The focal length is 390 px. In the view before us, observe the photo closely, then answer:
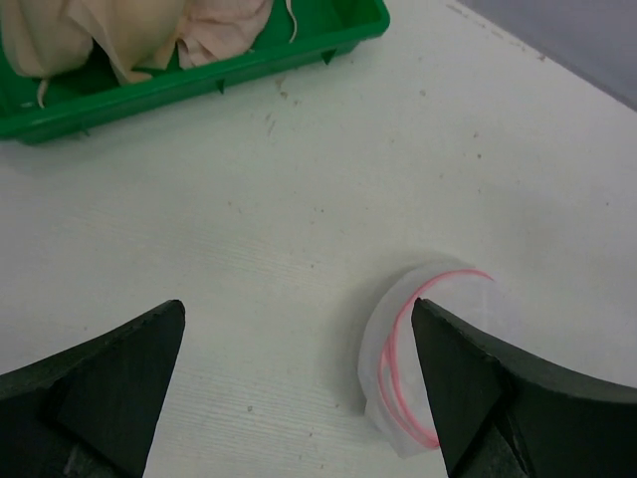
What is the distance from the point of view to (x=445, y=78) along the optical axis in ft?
1.619

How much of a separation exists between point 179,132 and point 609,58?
651 millimetres

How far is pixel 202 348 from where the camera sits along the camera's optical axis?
1.121 feet

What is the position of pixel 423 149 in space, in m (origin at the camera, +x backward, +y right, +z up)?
(-0.463, 0.118, 0.110)

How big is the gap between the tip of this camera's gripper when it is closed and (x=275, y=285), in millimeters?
229

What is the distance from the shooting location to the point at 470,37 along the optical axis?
52.1 centimetres

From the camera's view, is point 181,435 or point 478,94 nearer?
point 181,435

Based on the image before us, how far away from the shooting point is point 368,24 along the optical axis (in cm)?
38.6

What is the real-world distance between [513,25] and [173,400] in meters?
0.650

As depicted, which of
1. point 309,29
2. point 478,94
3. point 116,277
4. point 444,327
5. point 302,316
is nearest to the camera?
point 444,327

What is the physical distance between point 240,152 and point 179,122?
0.061 metres

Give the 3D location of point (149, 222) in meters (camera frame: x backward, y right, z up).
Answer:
(-0.341, -0.154, 0.017)

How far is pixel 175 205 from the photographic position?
1.150 ft

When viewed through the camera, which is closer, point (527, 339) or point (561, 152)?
point (527, 339)

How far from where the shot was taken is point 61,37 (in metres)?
0.278

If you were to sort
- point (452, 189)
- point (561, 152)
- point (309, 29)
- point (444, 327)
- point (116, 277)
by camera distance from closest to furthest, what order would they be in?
point (444, 327) < point (116, 277) < point (309, 29) < point (452, 189) < point (561, 152)

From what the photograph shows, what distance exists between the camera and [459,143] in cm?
48.6

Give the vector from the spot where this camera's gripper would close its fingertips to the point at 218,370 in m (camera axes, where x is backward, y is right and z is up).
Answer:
(-0.195, -0.086, -0.090)

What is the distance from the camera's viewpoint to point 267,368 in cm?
36.0

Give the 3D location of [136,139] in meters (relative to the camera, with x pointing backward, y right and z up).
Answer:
(-0.346, -0.169, 0.092)

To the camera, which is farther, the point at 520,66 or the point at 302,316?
the point at 520,66

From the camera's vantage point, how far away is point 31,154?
0.314 metres

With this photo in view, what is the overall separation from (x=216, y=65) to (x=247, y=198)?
0.120 m

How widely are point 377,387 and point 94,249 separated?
266mm

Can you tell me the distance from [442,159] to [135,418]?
440 millimetres

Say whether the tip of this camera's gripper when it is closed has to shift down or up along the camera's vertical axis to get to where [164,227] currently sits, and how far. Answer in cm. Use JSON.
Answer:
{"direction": "up", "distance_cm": 3.7}

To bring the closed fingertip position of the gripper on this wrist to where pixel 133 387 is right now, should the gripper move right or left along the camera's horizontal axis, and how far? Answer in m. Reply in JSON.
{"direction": "left", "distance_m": 0.044}
